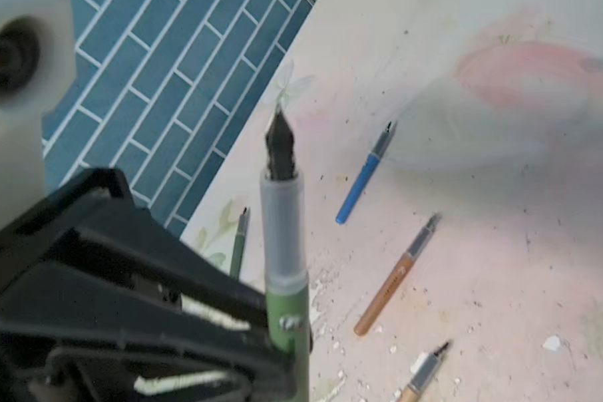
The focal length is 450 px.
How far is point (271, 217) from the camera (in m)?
0.103
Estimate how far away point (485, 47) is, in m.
0.484
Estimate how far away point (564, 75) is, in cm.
40.6
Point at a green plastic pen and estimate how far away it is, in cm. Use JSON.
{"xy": [281, 180], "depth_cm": 10.0}
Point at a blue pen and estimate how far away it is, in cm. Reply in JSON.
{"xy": [383, 142], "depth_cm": 51.2}
